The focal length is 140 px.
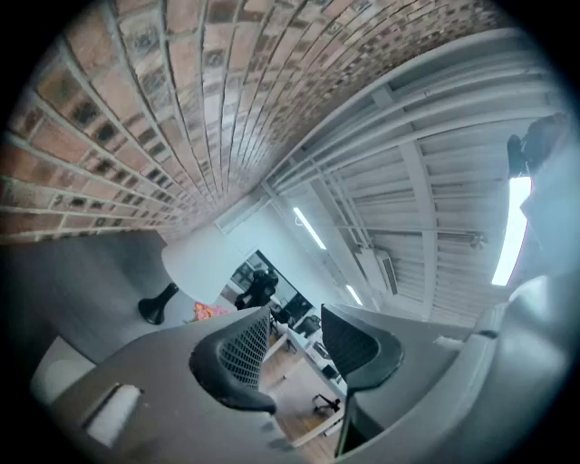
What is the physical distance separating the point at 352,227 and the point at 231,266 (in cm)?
242.3

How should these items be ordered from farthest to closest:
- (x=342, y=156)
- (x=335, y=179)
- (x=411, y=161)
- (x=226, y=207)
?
(x=226, y=207)
(x=335, y=179)
(x=342, y=156)
(x=411, y=161)

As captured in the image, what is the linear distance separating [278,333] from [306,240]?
2.91 metres

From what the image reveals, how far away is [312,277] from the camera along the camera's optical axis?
15.434 feet

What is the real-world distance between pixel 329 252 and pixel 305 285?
144.6 centimetres

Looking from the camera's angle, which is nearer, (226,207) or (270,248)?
(226,207)

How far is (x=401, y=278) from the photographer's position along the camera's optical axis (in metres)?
2.63

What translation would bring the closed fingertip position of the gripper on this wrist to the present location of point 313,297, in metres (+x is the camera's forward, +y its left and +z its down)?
(4.683, -0.747, 2.358)

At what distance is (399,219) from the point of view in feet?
6.03

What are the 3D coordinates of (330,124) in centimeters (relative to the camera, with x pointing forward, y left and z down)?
(162.7, -53.8, -156.1)

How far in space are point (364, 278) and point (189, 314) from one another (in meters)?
3.91

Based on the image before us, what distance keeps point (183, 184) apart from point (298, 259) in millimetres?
4135

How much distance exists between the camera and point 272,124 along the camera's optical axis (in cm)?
64.0

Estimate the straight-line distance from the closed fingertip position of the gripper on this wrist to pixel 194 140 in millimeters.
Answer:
555

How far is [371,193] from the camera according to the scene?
196.1cm

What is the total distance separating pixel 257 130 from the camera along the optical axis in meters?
0.61

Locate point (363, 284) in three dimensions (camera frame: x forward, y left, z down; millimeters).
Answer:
(3639, -2093, 1507)

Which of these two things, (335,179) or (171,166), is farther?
(335,179)

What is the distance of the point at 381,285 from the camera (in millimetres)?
2847

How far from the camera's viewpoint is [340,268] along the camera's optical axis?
14.624ft

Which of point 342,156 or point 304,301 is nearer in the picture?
point 342,156

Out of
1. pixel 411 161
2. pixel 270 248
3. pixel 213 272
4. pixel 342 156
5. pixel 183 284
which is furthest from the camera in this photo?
pixel 270 248

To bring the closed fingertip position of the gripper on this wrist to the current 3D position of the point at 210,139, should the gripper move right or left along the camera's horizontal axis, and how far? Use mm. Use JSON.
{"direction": "left", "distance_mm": 318}

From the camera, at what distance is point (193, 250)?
11.79 inches

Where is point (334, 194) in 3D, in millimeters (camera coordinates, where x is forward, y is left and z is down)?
(2430, -780, -721)

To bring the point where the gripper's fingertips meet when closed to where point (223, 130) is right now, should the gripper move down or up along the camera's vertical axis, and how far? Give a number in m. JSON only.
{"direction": "up", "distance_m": 0.444}

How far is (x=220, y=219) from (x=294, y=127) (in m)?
3.32
